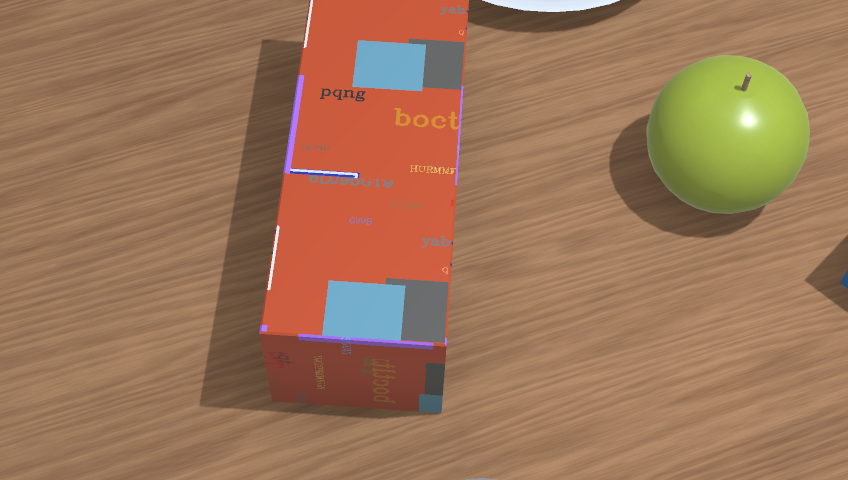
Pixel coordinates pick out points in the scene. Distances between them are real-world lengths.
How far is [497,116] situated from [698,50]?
115 millimetres

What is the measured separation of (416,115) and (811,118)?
21.6 centimetres

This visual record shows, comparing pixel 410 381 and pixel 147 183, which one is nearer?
pixel 410 381

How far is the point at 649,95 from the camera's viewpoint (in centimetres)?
65.8

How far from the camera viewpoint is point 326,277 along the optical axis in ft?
1.72

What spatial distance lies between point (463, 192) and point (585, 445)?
5.49 inches

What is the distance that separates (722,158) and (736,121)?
0.02 m

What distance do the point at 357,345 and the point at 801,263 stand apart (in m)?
0.23

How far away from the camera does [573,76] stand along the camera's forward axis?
0.66 meters

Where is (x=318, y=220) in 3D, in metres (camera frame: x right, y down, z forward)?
(-0.044, -0.008, 0.538)

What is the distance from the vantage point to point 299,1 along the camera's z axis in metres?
0.69

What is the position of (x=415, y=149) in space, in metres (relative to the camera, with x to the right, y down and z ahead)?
(-0.004, -0.039, 0.558)

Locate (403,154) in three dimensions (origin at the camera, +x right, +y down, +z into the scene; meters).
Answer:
(-0.009, -0.037, 0.556)

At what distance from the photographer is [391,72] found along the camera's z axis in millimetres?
580

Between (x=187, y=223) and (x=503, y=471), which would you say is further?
(x=187, y=223)

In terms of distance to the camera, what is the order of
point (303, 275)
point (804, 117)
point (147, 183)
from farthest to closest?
point (147, 183)
point (804, 117)
point (303, 275)

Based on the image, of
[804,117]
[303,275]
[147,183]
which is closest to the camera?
[303,275]

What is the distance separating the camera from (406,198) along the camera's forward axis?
544 millimetres

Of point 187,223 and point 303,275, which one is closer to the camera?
point 303,275

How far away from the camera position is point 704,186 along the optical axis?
0.58 meters

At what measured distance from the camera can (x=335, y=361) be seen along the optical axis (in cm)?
52.7

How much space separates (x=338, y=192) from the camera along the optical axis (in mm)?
545

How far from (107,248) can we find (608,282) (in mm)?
233
